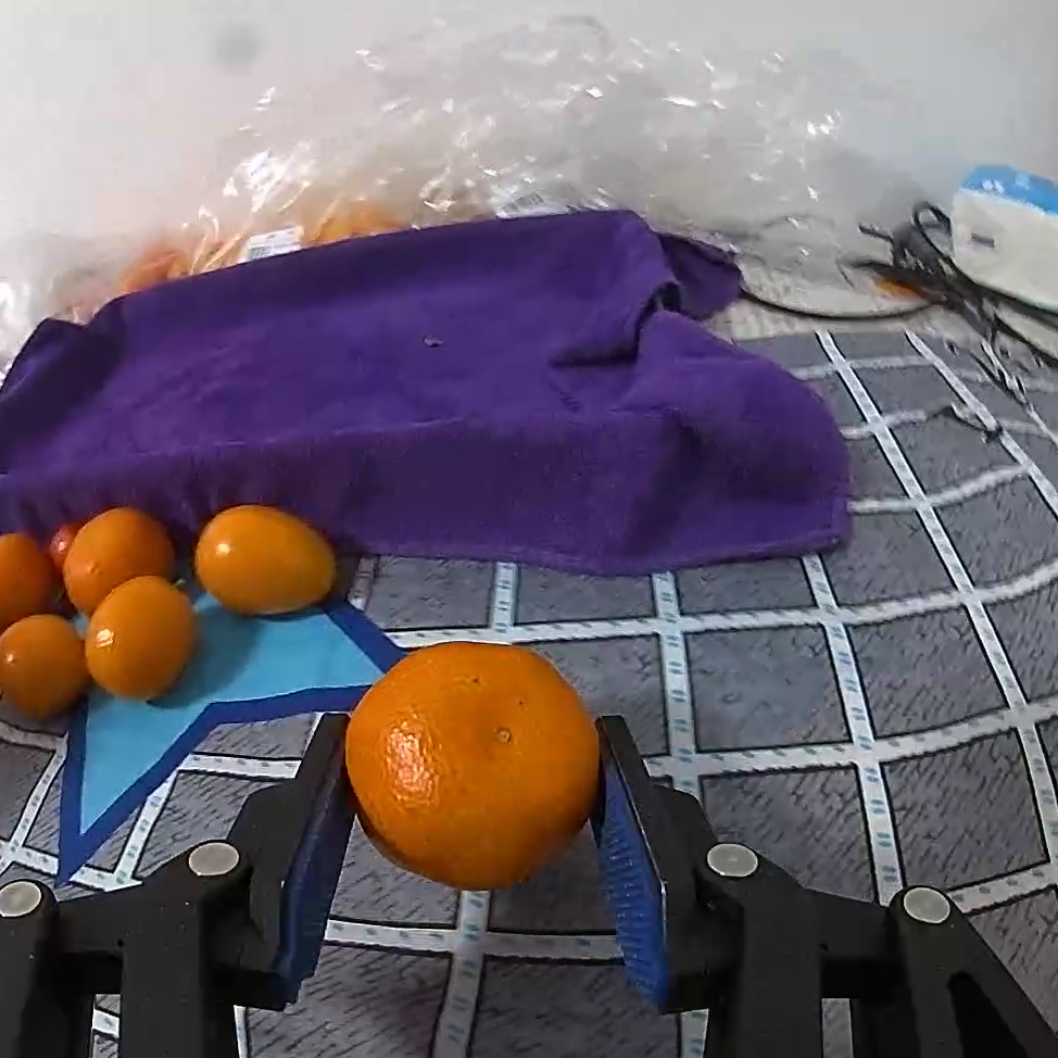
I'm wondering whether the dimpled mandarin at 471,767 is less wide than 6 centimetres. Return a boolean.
true
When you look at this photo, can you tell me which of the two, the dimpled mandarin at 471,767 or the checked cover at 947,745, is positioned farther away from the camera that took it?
the checked cover
